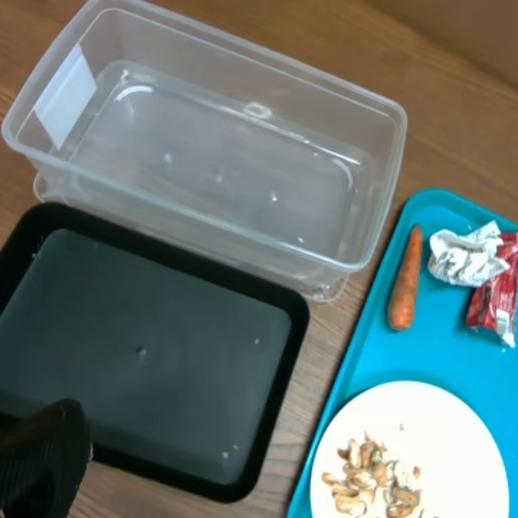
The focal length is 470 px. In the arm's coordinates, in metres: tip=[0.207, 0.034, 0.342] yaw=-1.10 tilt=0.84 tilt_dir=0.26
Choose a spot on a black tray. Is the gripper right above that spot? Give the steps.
Black tray: at (108, 321)
Going straight down, the gripper lands at: (220, 431)
Error right in the picture ~ -0.108 m
Error up in the picture ~ 0.093 m
Picture right, in the arm's axes = (cos(yaw), sin(yaw)) = (cos(-1.10), sin(-1.10)) = (0.454, -0.891)
Picture up, in the arm's axes = (-sin(yaw), cos(yaw)) = (0.891, 0.454)
Move = error right * picture right + error up * picture up = -0.108 * (0.454, -0.891) + 0.093 * (0.891, 0.454) = (0.034, 0.138) m
Goal = tip + move = (0.207, 0.034) + (0.034, 0.138) = (0.241, 0.172) m
Distance to move = sqrt(0.034**2 + 0.138**2) = 0.142 m
Lined up (within 0.02 m)? 0.142 >= 0.02, so no
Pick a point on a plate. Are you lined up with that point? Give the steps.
Plate: at (409, 415)
Going straight down, the gripper lands at: (220, 431)
Error right in the picture ~ 0.180 m
Error up in the picture ~ 0.018 m
Picture right, in the arm's axes = (cos(yaw), sin(yaw)) = (cos(-1.10), sin(-1.10)) = (0.454, -0.891)
Picture up, in the arm's axes = (-sin(yaw), cos(yaw)) = (0.891, 0.454)
Move = error right * picture right + error up * picture up = 0.180 * (0.454, -0.891) + 0.018 * (0.891, 0.454) = (0.098, -0.152) m
Goal = tip + move = (0.207, 0.034) + (0.098, -0.152) = (0.305, -0.118) m
Distance to move = sqrt(0.098**2 + (-0.152)**2) = 0.181 m
Lined up (within 0.02 m)? 0.181 >= 0.02, so no
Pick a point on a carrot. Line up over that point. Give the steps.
Carrot: at (403, 300)
Going straight down, the gripper lands at: (220, 431)
Error right in the picture ~ 0.171 m
Error up in the picture ~ 0.128 m
Picture right, in the arm's axes = (cos(yaw), sin(yaw)) = (cos(-1.10), sin(-1.10)) = (0.454, -0.891)
Picture up, in the arm's axes = (-sin(yaw), cos(yaw)) = (0.891, 0.454)
Move = error right * picture right + error up * picture up = 0.171 * (0.454, -0.891) + 0.128 * (0.891, 0.454) = (0.192, -0.094) m
Goal = tip + move = (0.207, 0.034) + (0.192, -0.094) = (0.399, -0.060) m
Distance to move = sqrt(0.192**2 + (-0.094)**2) = 0.214 m
Lined up before the move (within 0.02 m)? 0.214 >= 0.02, so no
